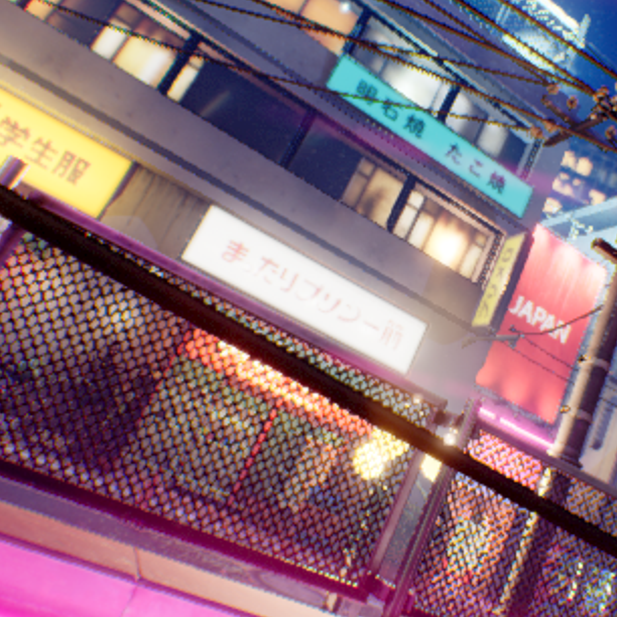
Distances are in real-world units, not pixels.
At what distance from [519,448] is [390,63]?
540 inches

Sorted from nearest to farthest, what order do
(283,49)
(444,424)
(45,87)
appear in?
1. (444,424)
2. (45,87)
3. (283,49)

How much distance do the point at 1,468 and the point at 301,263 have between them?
11231mm

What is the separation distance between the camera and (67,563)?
2.70 metres

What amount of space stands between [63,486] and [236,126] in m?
12.4

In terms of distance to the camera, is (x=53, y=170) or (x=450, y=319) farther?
(x=450, y=319)

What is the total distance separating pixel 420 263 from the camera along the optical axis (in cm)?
1481

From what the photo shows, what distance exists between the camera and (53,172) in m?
13.0

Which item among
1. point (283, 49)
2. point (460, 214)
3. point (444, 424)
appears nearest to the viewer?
point (444, 424)

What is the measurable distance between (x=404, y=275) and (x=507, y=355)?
4.52 metres

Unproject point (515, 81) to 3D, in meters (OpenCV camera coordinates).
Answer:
(5.39, -5.90, 15.85)

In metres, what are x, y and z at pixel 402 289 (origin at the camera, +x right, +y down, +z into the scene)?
(2.22, -0.44, 14.64)

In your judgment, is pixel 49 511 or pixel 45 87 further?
pixel 45 87

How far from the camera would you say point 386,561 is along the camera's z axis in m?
13.4

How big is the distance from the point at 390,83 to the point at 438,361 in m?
6.90

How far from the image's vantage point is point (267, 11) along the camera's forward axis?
1422cm

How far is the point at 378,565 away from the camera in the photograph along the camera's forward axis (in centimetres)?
354

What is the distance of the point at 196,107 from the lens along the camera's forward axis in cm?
1436

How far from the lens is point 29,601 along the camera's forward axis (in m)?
2.66

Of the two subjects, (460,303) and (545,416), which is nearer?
(460,303)

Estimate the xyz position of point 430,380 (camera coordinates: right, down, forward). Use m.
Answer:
(2.88, 1.65, 14.67)

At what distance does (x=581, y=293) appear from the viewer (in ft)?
58.7

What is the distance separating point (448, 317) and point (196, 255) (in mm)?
5766
